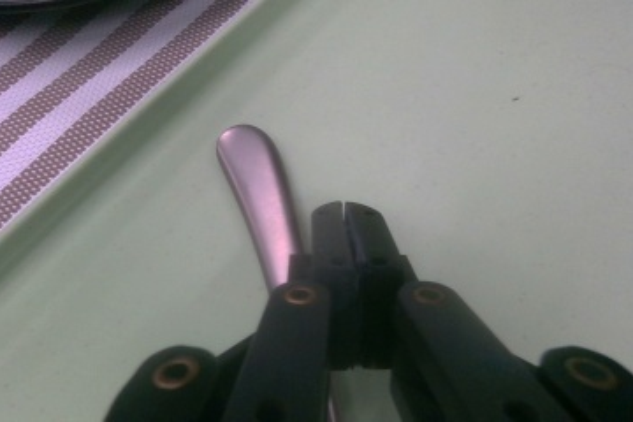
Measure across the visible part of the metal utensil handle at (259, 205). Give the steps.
Physical size ≈ 1.6 cm
Edges: (242, 212), (289, 194)
Size in pixels = √((289 - 242)² + (212 - 194)²) = 50 px
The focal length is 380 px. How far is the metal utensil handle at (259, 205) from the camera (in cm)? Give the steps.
Depth = focal length × physical size / size in pixels = 380 × 1.6 / 50 = 12.2 cm
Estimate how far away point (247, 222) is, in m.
0.120
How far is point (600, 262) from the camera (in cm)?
11.5
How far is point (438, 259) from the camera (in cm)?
11.7
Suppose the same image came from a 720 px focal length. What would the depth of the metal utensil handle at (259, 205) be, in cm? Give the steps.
Depth = focal length × physical size / size in pixels = 720 × 1.6 / 50 = 23.0 cm
